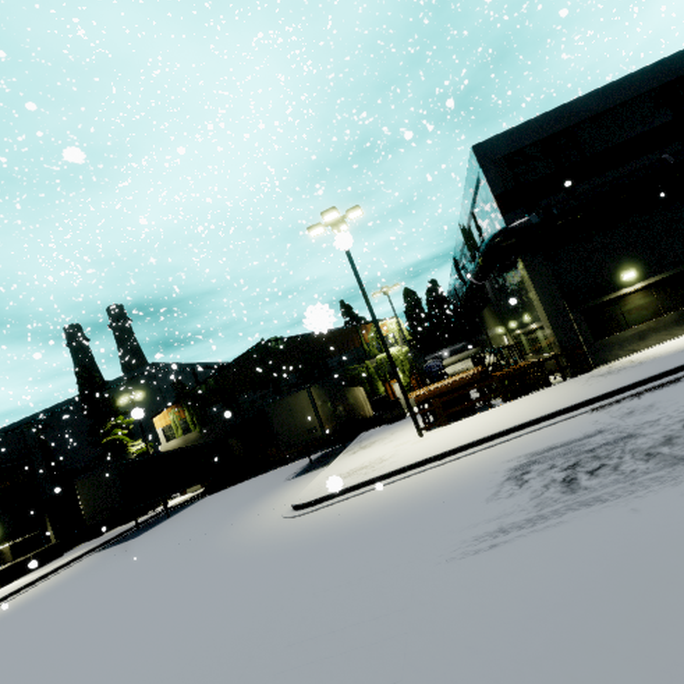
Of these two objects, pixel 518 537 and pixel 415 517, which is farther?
pixel 415 517

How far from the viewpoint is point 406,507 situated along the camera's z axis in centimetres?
1025

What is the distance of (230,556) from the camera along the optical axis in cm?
1242

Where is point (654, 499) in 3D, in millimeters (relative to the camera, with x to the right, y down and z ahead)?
(4371, 2204, 5924)

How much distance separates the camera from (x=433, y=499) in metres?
10.0

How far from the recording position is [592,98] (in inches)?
732

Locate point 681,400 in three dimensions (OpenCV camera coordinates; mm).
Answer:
(7853, 1358, 9776)

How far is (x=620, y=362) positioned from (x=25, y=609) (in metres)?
24.0

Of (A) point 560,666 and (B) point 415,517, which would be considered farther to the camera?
(B) point 415,517

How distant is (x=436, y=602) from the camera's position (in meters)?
5.67

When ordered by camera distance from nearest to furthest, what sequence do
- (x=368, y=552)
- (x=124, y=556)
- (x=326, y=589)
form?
1. (x=326, y=589)
2. (x=368, y=552)
3. (x=124, y=556)

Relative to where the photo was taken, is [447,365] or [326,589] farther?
[447,365]

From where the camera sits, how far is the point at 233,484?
36.5 m

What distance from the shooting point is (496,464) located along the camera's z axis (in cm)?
1074

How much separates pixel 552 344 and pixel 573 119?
9.73 metres

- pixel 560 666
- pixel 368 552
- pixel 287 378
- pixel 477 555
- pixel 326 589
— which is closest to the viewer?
pixel 560 666

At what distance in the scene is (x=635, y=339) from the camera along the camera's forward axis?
1805 centimetres

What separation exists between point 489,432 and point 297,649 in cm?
903

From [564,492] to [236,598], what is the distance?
6622 millimetres

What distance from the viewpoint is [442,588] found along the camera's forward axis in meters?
5.95

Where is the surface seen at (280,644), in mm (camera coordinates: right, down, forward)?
(-842, 4282, 6286)

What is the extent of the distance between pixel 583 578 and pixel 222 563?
9.86m

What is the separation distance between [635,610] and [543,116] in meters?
20.3
